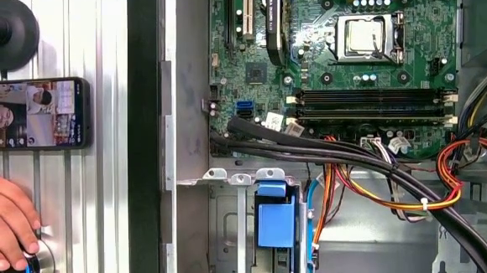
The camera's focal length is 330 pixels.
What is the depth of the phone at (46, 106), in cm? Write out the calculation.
Real size ≈ 7.8 cm
Endpoints: (46, 79), (46, 149)
Apparent size = 149 − 79 = 70 px
Depth = focal length × real size ÷ apparent size = 330 × 7.8 ÷ 70 = 36.8 cm
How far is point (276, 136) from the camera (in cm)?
27.0
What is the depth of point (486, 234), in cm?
33.1
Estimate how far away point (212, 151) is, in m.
0.343
